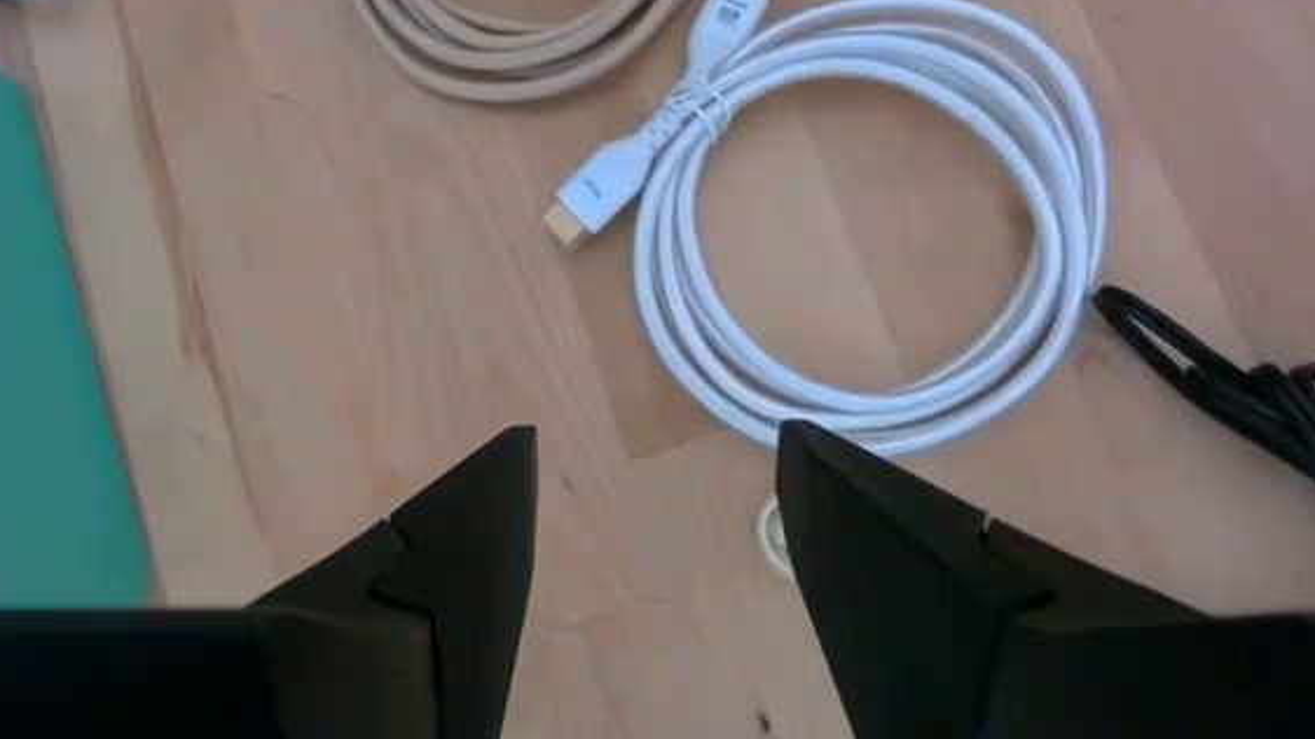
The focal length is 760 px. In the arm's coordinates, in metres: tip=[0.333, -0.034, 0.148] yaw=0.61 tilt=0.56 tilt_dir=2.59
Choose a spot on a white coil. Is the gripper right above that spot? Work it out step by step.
White coil: at (871, 213)
Going straight down, the gripper lands at: (718, 443)
Offset right in the image ≈ 0.051 m
Offset up in the image ≈ 0.075 m
Image right, in the arm's axes = (cos(yaw), sin(yaw)) = (cos(0.61), sin(0.61)) = (0.820, 0.573)
Image up, in the arm's axes = (-sin(yaw), cos(yaw)) = (-0.573, 0.820)
Move = offset right × image right + offset up × image up = 0.051 × (0.820, 0.573) + 0.075 × (-0.573, 0.820) = (-0.001, 0.091) m
Goal = tip + move = (0.333, -0.034) + (-0.001, 0.091) = (0.332, 0.057) m
Distance to move = √((-0.001)² + 0.091²) = 0.091 m
Lined up (within 0.02 m)? 0.091 ≥ 0.02, so no
